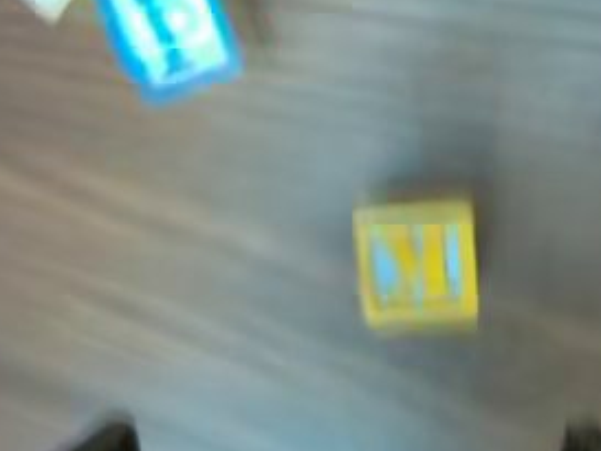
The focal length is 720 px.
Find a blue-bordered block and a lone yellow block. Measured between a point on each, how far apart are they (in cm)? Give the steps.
Blue-bordered block: at (170, 12), depth ≈ 19.7 cm
Lone yellow block: at (417, 262), depth ≈ 19.2 cm
Difference across the image ≈ 9.6 cm
Depth difference = 19.7 - 19.2 = 0.5 cm
Total distance = √(difference across the image² + depth difference²) = √(9.6² + 0.5²) = 9.6 cm
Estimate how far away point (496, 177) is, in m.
0.219
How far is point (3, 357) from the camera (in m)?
0.255
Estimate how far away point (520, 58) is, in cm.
21.4
